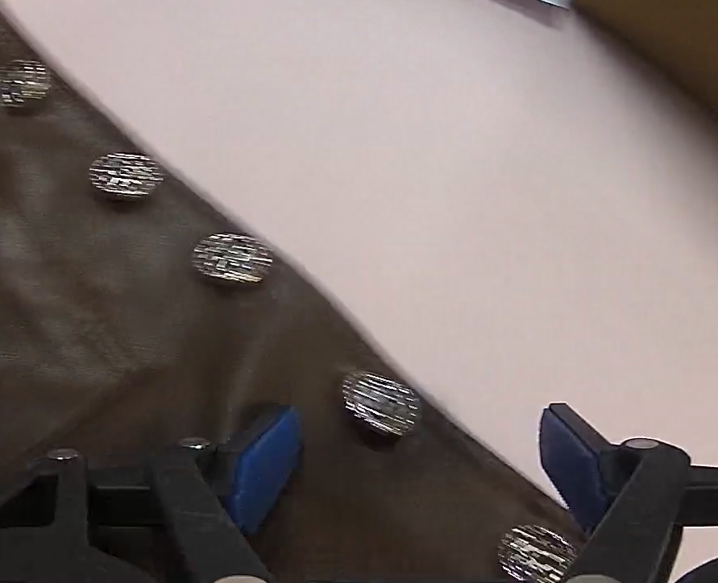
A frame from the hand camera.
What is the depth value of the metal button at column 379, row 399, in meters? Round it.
~0.19 meters
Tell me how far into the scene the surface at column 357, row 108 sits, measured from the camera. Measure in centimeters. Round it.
~24 centimeters
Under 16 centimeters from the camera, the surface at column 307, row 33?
no
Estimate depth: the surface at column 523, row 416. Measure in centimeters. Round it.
~20 centimeters
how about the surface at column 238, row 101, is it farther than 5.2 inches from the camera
yes
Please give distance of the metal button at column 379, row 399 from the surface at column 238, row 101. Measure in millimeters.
~131 millimeters
